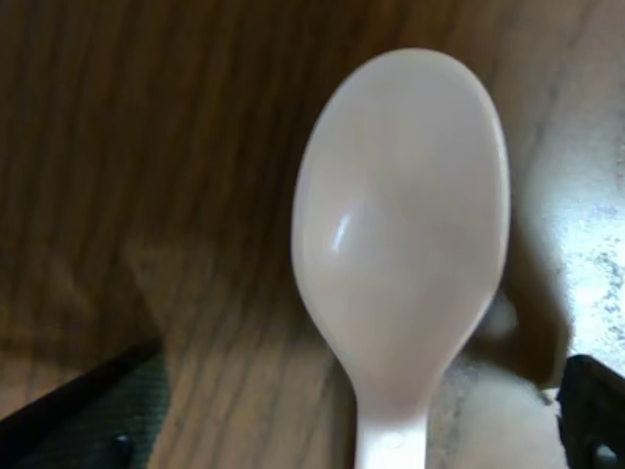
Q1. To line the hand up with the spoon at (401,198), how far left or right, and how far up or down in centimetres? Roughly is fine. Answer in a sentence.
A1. It needs 1 centimeter right and 4 centimeters up.

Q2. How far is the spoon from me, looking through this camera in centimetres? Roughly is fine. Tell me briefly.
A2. Approximately 8 centimeters.

